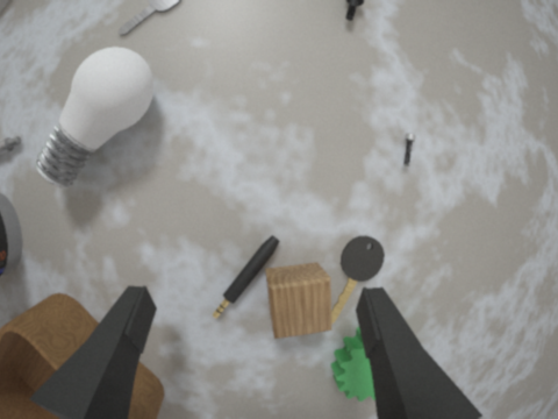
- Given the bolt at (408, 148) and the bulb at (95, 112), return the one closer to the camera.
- The bulb is nearer the lens.
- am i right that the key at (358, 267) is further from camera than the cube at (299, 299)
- yes
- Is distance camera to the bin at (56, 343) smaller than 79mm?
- no
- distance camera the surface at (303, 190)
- Estimated at 14.8cm.
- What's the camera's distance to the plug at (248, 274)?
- Roughly 14.0cm.
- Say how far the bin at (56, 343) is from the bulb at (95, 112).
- Just about 11.7cm.
